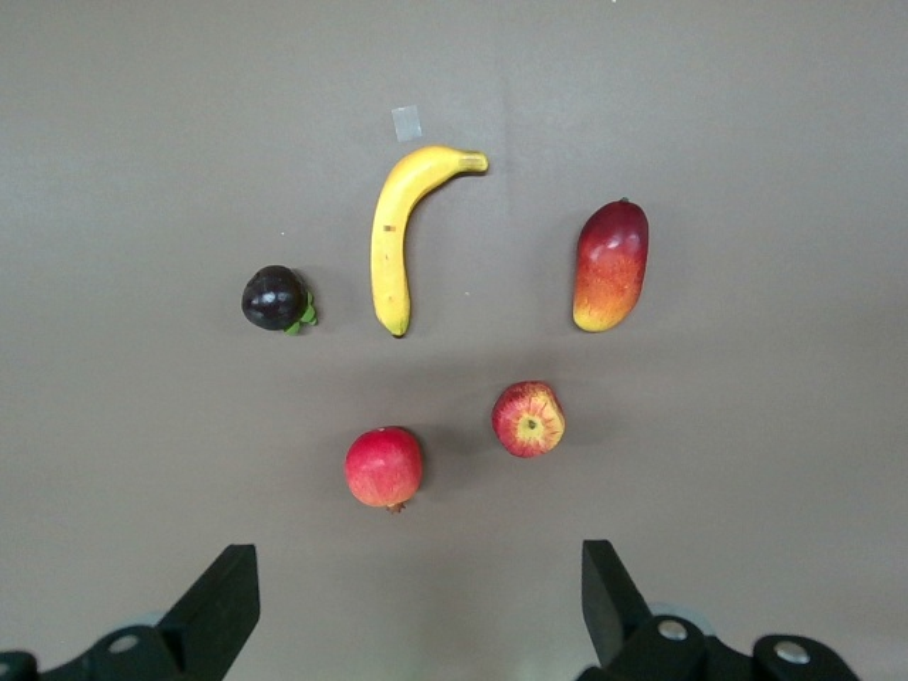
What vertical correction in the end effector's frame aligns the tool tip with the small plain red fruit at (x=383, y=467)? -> down 85 millimetres
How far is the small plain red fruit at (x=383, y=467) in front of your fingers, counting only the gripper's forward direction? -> around 355 millimetres
